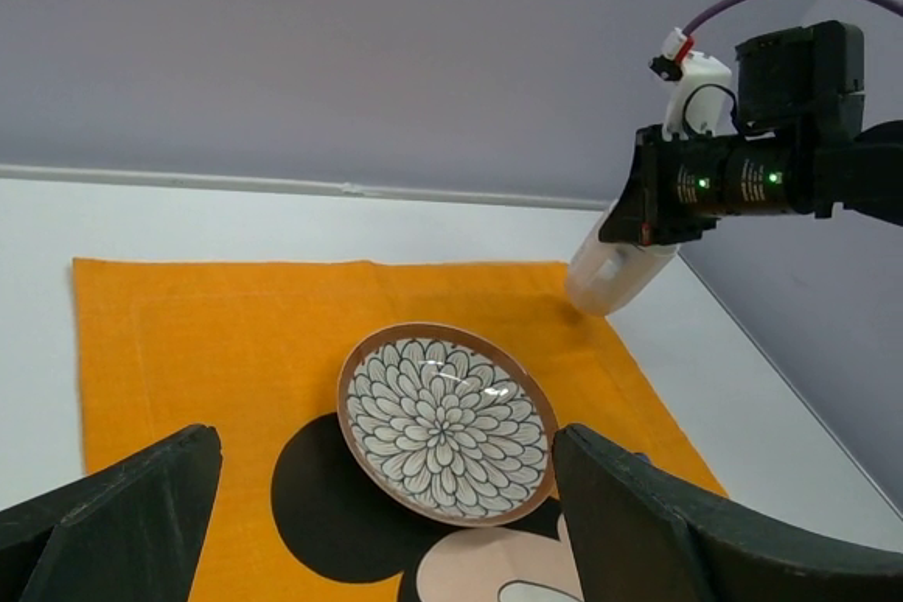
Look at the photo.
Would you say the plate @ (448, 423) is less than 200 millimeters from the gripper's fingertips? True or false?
False.
